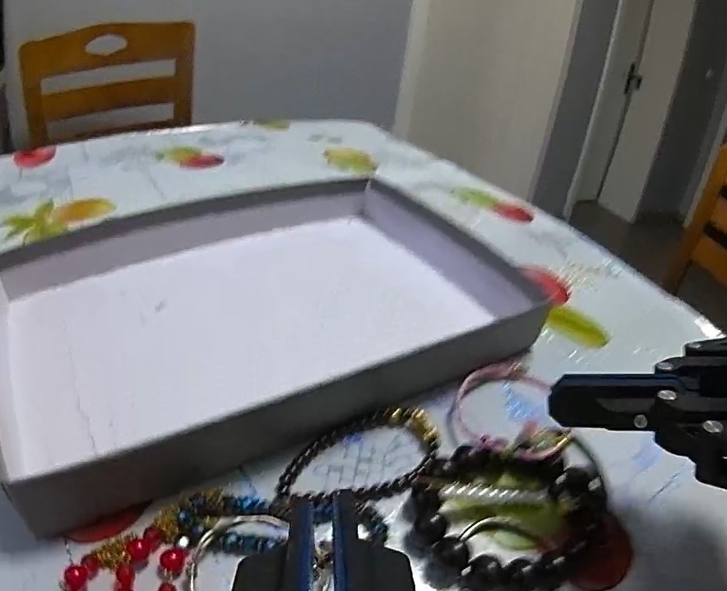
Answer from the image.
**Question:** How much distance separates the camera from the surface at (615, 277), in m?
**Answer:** Close to 0.423 m.

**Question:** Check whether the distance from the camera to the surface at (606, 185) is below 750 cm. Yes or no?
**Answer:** yes

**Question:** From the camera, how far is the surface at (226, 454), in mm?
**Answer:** Approximately 186 mm.

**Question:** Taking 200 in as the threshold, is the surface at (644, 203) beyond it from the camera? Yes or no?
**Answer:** no

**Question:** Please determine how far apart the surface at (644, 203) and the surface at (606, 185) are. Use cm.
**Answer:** ~29.6 cm

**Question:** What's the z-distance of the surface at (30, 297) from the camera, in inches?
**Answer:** The surface at (30, 297) sits about 10.8 in away.

